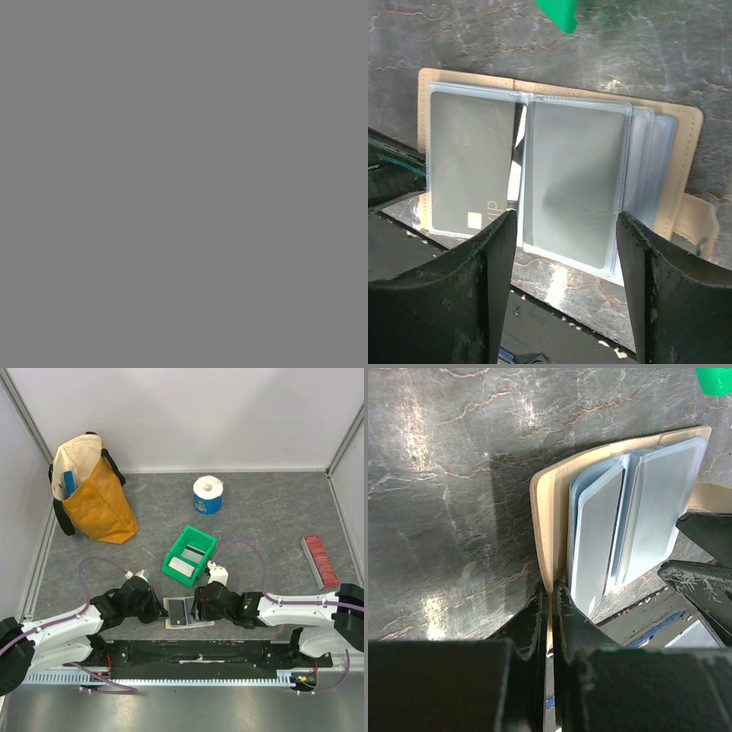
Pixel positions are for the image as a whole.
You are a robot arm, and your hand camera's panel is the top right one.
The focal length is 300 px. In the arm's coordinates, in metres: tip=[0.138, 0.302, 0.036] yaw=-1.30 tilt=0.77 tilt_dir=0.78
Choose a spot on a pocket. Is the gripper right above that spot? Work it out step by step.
Pocket: pixel (575, 178)
Where the gripper would land: (577, 209)
Gap right in the picture ≈ 0.000 m
Gap up in the picture ≈ 0.018 m
Picture right, in the arm's axes = (cos(yaw), sin(yaw)) = (cos(-1.30), sin(-1.30)) = (0.267, -0.964)
Picture up, in the arm's axes = (-sin(yaw), cos(yaw)) = (0.964, 0.267)
Move = gap right × picture right + gap up × picture up = 0.000 × (0.267, -0.964) + 0.018 × (0.964, 0.267) = (0.017, 0.005) m
Goal = tip + move = (0.138, 0.302) + (0.017, 0.005) = (0.155, 0.307) m
Length of the move = √(0.017² + 0.005²) = 0.018 m
Lined up (within 0.02 m)? 0.018 < 0.02, so yes
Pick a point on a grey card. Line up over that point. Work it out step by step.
Grey card: pixel (472, 171)
Where the gripper would land: (577, 209)
Gap right in the picture ≈ -0.062 m
Gap up in the picture ≈ 0.018 m
Picture right, in the arm's axes = (cos(yaw), sin(yaw)) = (cos(-1.30), sin(-1.30)) = (0.267, -0.964)
Picture up, in the arm's axes = (-sin(yaw), cos(yaw)) = (0.964, 0.267)
Move = gap right × picture right + gap up × picture up = -0.062 × (0.267, -0.964) + 0.018 × (0.964, 0.267) = (0.001, 0.065) m
Goal = tip + move = (0.138, 0.302) + (0.001, 0.065) = (0.139, 0.367) m
Length of the move = √(0.001² + 0.065²) = 0.065 m
Lined up before the move (within 0.02 m)? 0.065 ≥ 0.02, so no
